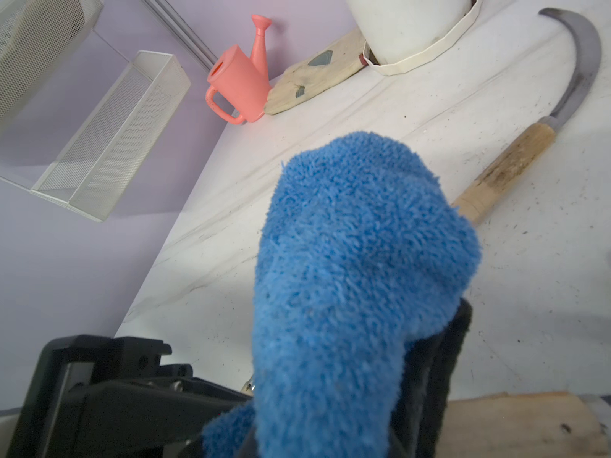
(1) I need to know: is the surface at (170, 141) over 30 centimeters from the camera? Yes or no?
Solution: yes
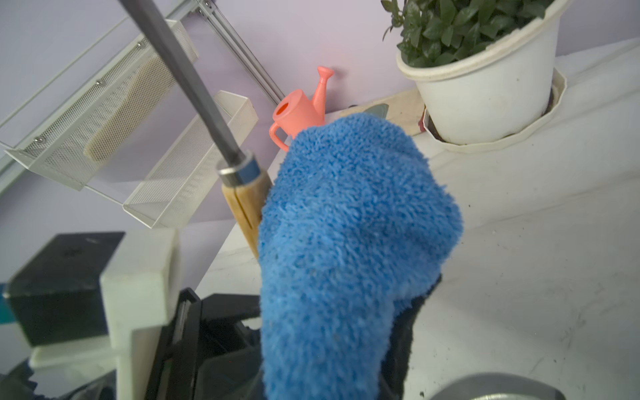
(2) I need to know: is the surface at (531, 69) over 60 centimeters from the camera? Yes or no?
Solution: no
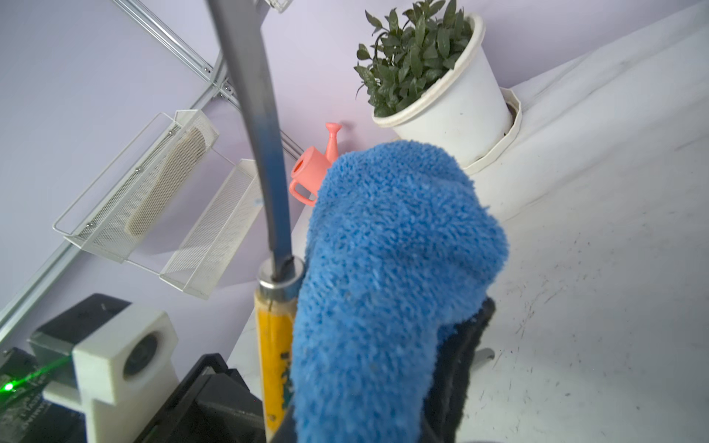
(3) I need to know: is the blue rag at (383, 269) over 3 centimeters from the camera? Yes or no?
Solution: yes
